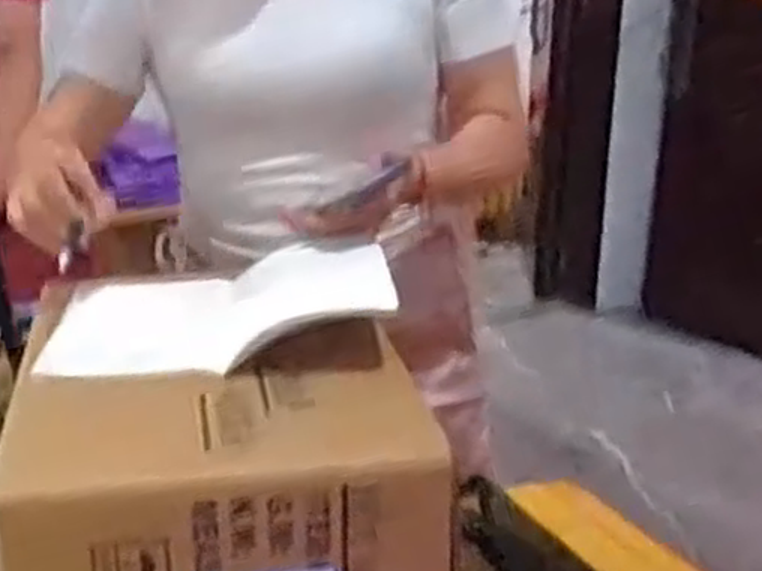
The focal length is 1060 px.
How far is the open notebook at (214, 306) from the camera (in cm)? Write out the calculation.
Endpoints: (34, 362), (395, 285)
Real span ~ 29.5 cm
Span in pixels = sqrt((395 - 34)**2 + (362 - 285)**2) = 369 px
Distance from the camera = focal length * real span / span in pixels = 1060 * 29.5 / 369 = 84.7 cm
